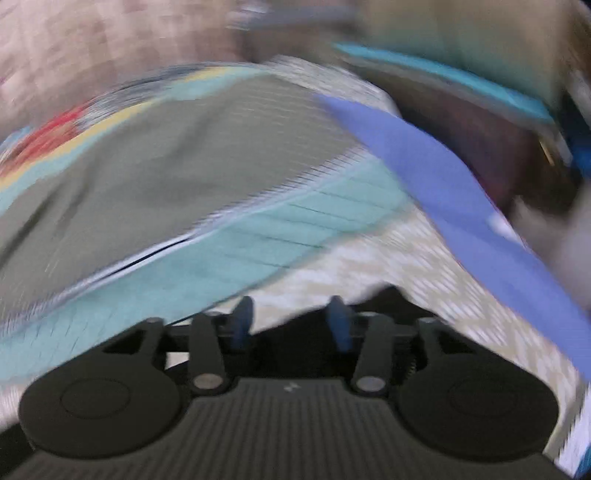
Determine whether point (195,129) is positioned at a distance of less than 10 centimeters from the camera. no
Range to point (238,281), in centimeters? ~22.5 centimeters
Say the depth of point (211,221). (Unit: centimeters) ~25.6 centimeters
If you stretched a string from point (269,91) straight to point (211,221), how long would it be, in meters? ~0.192 meters
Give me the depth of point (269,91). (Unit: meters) ~0.321 meters
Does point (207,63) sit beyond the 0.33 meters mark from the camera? yes
